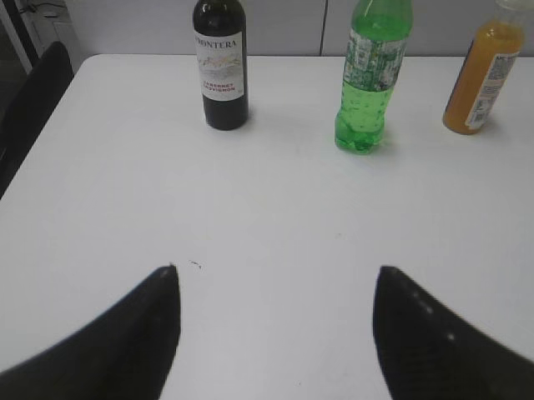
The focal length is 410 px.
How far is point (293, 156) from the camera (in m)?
0.52
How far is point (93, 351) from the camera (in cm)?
7.5
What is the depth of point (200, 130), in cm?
54.7
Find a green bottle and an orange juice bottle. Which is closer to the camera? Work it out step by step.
Green bottle: at (380, 24), depth ≈ 39.9 cm
Orange juice bottle: at (497, 43), depth ≈ 44.8 cm
Comparison: 39.9 < 44.8
Closer: green bottle
